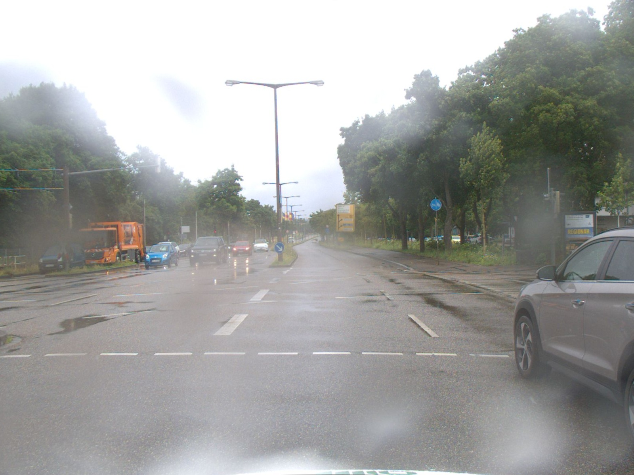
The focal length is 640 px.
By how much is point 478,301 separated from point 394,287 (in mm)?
4123

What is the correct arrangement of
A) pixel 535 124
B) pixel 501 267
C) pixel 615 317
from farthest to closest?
pixel 535 124 → pixel 501 267 → pixel 615 317

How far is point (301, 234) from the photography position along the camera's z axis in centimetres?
3641

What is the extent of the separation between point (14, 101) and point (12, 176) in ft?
73.2

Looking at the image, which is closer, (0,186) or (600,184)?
(600,184)

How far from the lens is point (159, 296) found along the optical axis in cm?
1706

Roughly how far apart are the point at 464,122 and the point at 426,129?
279cm

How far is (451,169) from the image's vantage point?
41114mm

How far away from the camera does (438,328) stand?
10.7m

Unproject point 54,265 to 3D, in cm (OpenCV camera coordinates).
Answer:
(-1617, 161, 3984)

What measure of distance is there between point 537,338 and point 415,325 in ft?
13.4

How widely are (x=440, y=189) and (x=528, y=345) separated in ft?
144

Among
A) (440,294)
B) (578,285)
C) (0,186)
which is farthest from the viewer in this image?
(0,186)

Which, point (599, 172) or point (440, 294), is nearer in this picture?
point (440, 294)

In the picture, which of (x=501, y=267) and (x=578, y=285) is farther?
(x=501, y=267)

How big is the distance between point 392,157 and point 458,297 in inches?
1096

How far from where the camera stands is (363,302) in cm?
1433

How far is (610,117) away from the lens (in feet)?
123

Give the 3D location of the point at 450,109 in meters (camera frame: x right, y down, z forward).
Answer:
(8.72, -7.93, 41.43)

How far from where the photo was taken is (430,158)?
41231 millimetres

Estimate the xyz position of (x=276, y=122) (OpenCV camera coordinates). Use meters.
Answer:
(-2.30, -6.26, 36.49)

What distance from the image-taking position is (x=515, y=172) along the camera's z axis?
39.2 metres

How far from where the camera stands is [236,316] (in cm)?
1224
